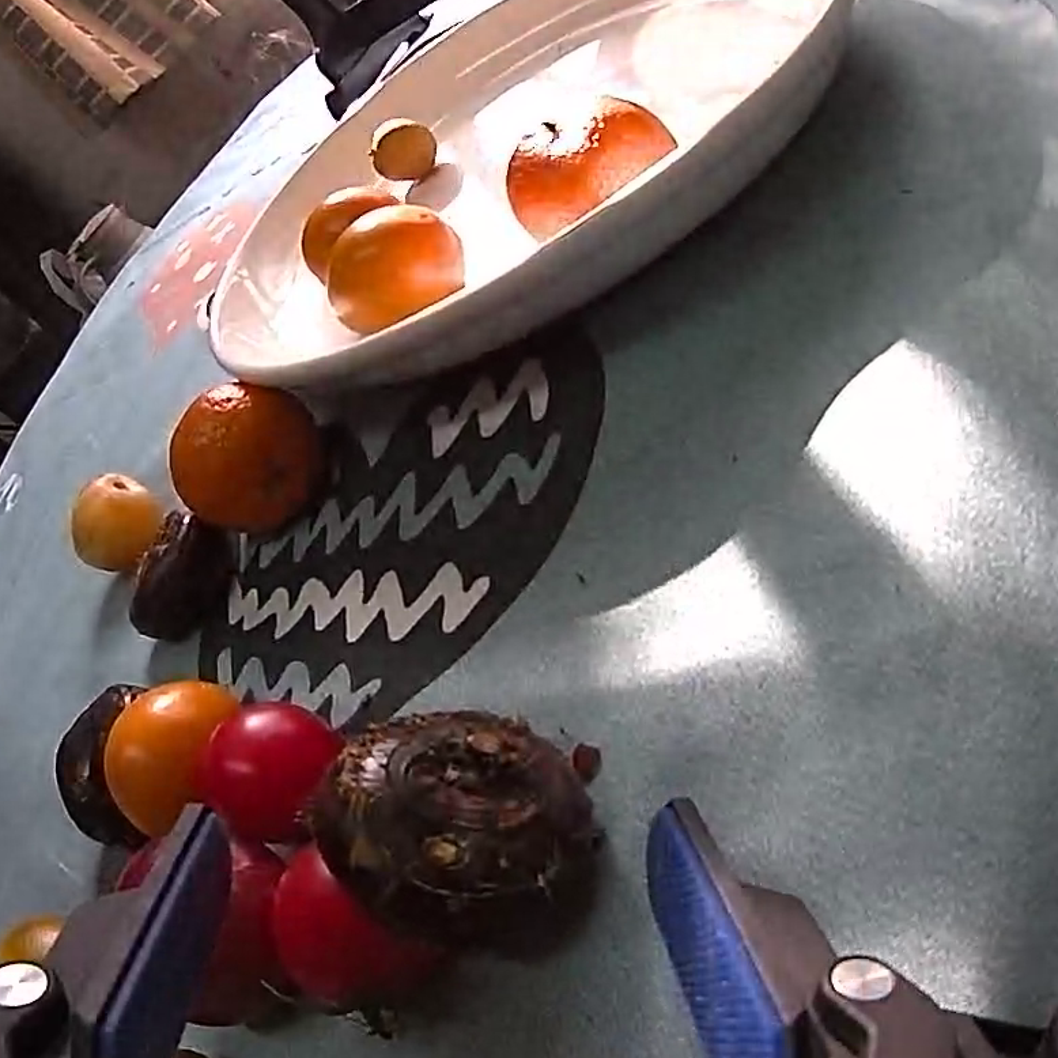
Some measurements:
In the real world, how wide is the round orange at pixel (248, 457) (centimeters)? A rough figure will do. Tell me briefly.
The round orange at pixel (248, 457): about 5 centimetres.
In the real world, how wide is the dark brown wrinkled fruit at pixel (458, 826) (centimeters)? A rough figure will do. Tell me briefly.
The dark brown wrinkled fruit at pixel (458, 826): about 4 centimetres.
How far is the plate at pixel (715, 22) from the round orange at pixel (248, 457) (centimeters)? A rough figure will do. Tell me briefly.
About 22 centimetres.
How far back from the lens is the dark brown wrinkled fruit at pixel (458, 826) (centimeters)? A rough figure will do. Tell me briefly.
12 centimetres or so.
